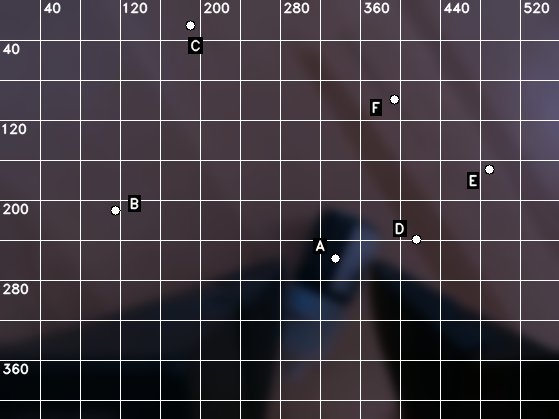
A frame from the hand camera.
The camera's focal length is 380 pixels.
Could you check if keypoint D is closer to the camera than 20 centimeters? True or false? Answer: True
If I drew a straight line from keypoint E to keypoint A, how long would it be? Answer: Just about 6.5 centimeters.
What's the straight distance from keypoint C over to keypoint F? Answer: I'd say 6.2 centimeters.
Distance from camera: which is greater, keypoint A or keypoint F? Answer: The more distant is keypoint F.
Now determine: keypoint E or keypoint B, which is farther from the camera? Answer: Probably keypoint E.
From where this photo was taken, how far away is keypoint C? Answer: It's roughly 10.5 centimeters from the lens.
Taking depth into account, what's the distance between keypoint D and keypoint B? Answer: The distance is about 8.6 centimeters.
